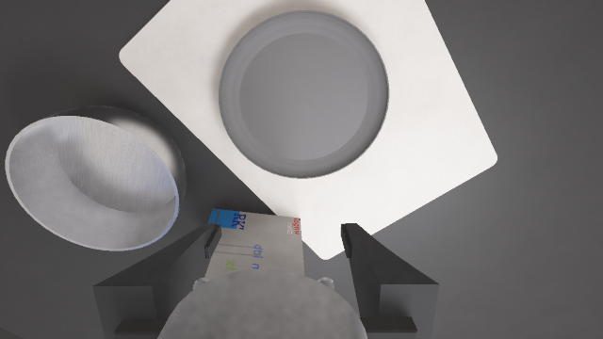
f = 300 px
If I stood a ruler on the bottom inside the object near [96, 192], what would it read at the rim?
49 millimetres
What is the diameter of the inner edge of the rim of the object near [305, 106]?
154 millimetres
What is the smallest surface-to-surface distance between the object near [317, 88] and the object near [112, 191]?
50 millimetres
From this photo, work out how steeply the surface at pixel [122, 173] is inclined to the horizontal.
0°
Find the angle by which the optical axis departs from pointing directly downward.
29°
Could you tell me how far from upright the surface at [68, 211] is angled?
8°
